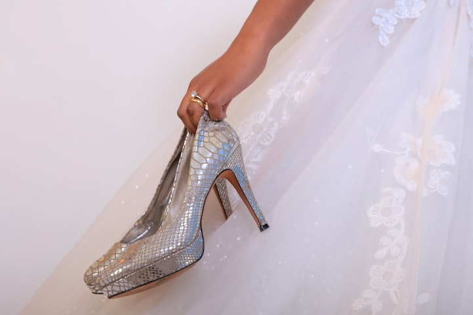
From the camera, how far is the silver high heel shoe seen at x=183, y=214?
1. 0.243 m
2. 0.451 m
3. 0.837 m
3
